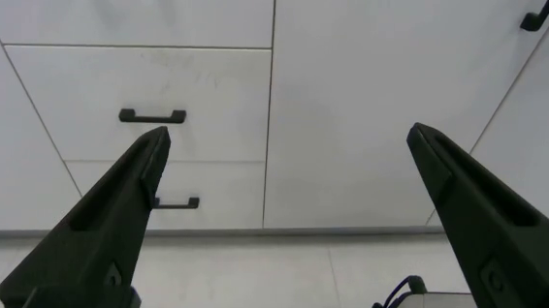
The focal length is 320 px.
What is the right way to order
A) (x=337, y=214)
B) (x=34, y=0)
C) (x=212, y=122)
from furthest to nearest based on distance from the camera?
1. (x=337, y=214)
2. (x=212, y=122)
3. (x=34, y=0)

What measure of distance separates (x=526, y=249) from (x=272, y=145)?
50.2 centimetres

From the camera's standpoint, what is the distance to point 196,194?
25.32 inches

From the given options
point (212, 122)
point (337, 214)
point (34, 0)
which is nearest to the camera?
point (34, 0)

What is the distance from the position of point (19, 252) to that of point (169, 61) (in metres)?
0.67

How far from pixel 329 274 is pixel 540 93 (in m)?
0.56

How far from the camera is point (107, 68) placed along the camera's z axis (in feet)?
1.51

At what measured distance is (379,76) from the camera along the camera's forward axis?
0.50 metres

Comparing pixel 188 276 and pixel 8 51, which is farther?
pixel 188 276

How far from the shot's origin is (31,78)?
0.47 m

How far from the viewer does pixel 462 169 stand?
106 mm

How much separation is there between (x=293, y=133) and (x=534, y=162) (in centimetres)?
51.1

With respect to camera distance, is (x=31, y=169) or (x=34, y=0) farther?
(x=31, y=169)

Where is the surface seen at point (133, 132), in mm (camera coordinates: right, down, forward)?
(-242, -38, 535)

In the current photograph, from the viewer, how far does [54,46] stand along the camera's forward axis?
0.44 metres

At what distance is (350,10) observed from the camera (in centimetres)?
42.5

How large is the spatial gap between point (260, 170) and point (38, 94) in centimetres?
38.6

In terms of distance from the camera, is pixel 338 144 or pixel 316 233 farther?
pixel 316 233

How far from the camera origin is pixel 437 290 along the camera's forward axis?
0.77 meters

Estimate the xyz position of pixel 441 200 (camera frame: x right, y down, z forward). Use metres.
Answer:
(0.058, 0.016, 0.110)

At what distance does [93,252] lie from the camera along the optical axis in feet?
0.25

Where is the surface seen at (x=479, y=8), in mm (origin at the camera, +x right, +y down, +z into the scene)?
(282, -201, 437)

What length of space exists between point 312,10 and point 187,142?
300 mm
